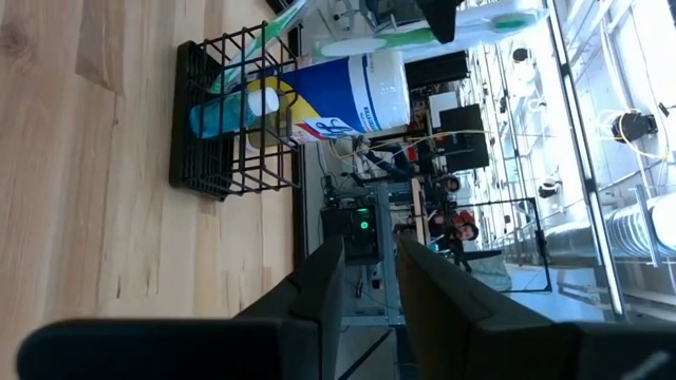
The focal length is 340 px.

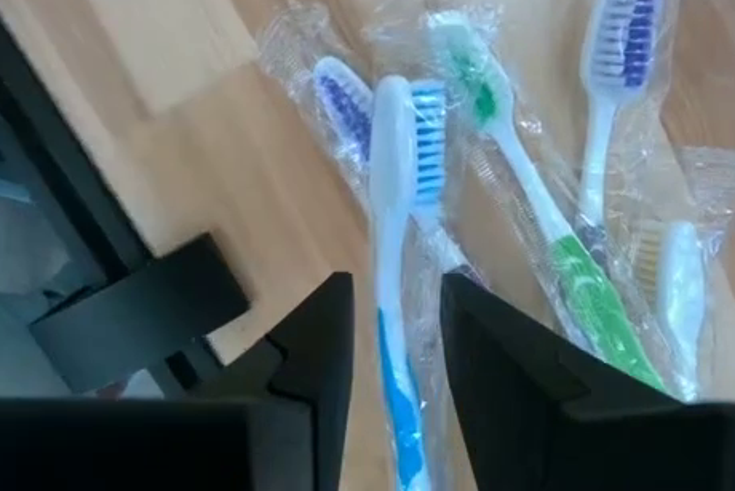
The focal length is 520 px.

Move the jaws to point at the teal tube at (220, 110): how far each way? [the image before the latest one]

Left by 11.9 centimeters, up by 1.4 centimeters

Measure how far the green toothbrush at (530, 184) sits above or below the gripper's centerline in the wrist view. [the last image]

Up by 1.1 centimeters

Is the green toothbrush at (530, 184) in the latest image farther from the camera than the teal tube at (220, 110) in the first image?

No

